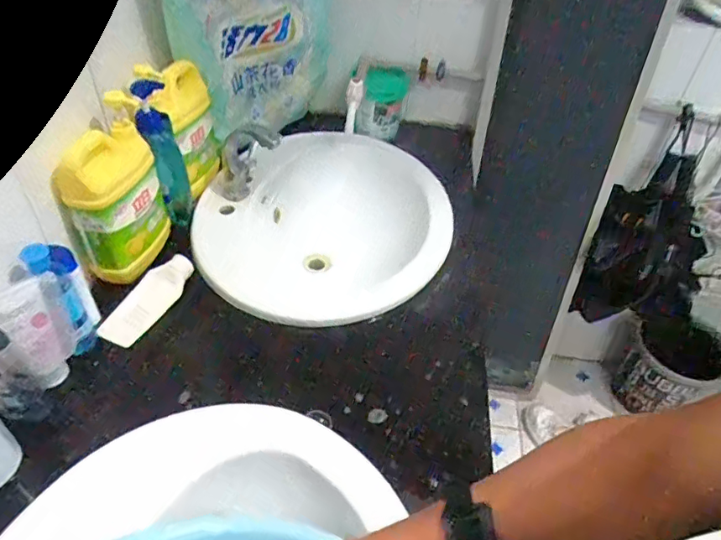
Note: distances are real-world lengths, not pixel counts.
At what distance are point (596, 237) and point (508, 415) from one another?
1.934 ft

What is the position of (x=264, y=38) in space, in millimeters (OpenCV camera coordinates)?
(-175, -424, 938)

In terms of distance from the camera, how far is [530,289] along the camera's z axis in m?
1.483

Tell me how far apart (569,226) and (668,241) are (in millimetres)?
232

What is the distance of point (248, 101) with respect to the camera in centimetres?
101.5

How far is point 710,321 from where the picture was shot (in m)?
1.450

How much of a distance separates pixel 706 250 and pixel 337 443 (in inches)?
44.53

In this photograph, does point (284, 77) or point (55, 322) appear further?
point (284, 77)

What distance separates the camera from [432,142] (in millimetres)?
1266

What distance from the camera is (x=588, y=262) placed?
140.6 centimetres

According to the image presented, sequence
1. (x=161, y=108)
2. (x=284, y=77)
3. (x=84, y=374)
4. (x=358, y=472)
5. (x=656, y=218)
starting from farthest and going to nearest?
(x=656, y=218), (x=284, y=77), (x=161, y=108), (x=84, y=374), (x=358, y=472)

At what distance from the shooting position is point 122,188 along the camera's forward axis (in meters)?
0.704

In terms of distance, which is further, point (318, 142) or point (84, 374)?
point (318, 142)

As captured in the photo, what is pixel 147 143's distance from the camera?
751 mm

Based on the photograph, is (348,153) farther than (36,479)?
Yes

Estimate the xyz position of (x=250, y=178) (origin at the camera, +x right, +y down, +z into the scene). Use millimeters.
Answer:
(-208, -174, 970)

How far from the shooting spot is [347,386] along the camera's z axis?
2.223 feet

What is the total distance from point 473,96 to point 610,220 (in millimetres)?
509

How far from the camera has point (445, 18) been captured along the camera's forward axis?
1152 mm

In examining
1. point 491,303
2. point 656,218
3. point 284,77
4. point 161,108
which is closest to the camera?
point 161,108

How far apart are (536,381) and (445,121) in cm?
89.2

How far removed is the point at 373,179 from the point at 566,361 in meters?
0.926

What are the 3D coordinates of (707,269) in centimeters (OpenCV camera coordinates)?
(89.2, -0.1, 131.6)
